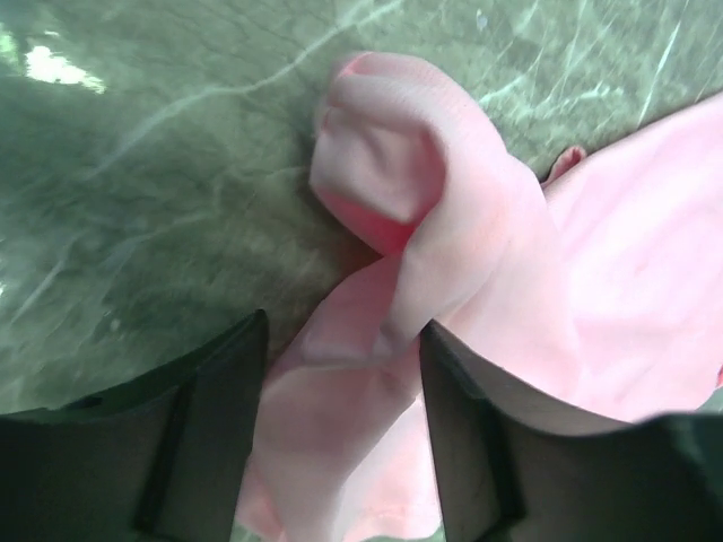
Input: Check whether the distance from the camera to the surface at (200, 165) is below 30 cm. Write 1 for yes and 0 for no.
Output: 1
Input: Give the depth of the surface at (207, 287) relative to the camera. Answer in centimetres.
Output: 14.7 cm
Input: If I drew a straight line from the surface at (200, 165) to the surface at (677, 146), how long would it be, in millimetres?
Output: 293 mm
